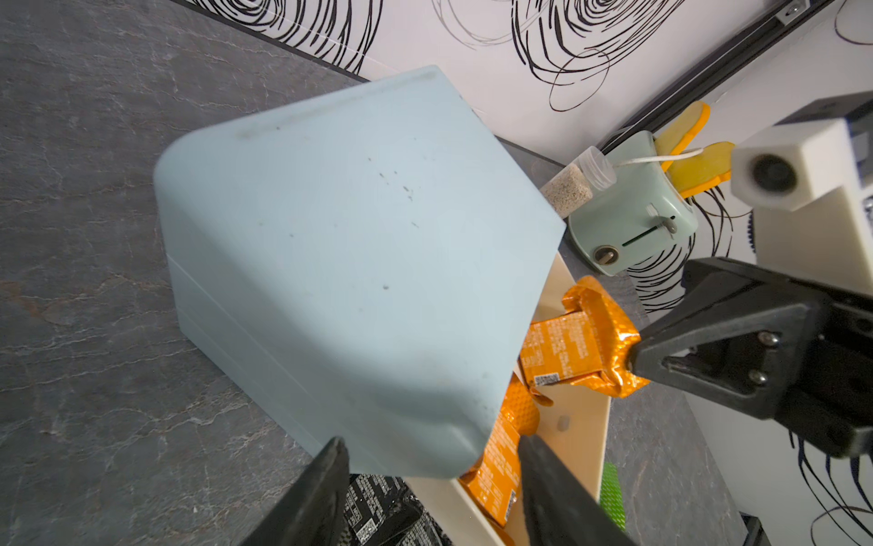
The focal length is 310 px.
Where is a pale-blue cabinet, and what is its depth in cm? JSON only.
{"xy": [354, 237], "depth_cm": 10.7}
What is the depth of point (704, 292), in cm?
17.7
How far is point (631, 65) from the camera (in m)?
0.599
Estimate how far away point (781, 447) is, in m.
0.521
